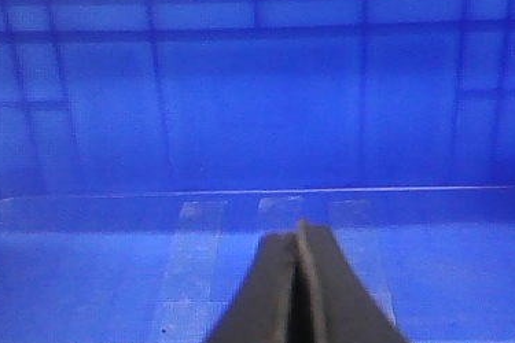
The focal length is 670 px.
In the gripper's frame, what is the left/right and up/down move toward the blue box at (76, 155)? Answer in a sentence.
The gripper should go 5.8 inches to the left and 5.2 inches down.

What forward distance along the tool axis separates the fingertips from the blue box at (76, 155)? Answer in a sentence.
That'd be 12.9 inches.

